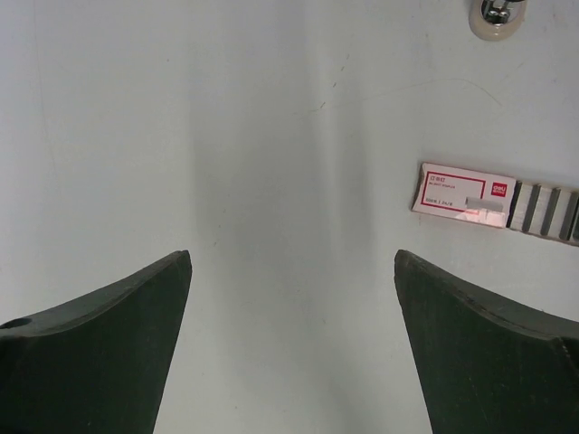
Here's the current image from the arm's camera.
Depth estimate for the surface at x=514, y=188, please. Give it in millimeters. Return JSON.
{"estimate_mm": 269}

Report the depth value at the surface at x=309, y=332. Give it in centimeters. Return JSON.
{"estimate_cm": 30.2}

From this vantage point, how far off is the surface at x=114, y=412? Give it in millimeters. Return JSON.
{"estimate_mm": 87}

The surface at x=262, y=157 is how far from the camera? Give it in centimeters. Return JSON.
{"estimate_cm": 32.0}

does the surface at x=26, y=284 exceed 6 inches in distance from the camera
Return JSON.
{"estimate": true}

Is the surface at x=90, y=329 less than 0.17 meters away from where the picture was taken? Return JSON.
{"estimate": true}

